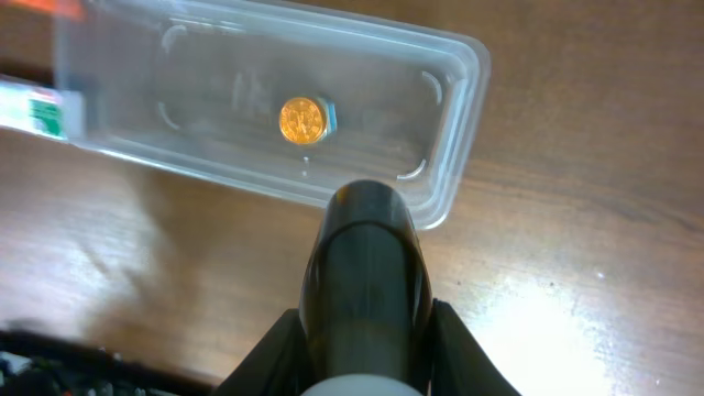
The spot at pixel [504, 340] appears at a camera distance of 14.8 inches.
The dark bottle at [363, 264] appears at a camera distance of 3.7 inches.
The gold-capped bottle at [305, 119] appears at a camera distance of 11.8 inches.
